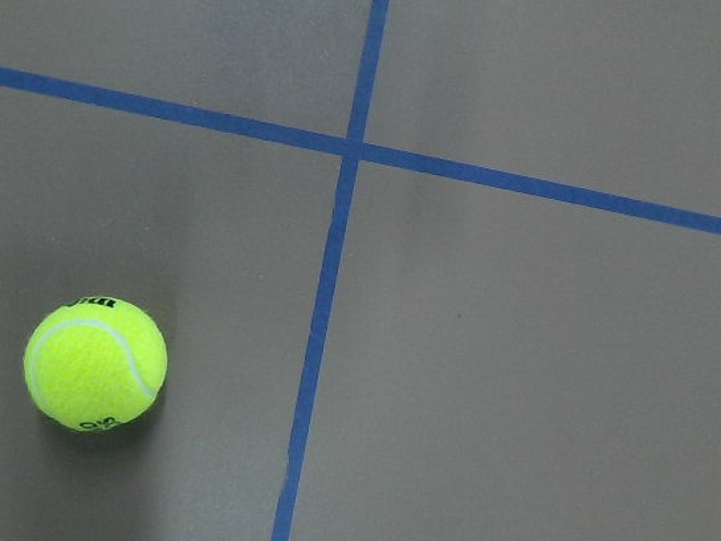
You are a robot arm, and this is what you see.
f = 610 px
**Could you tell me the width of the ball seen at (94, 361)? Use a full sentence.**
Measured across, the ball seen at (94, 361) comes to 6.7 centimetres.

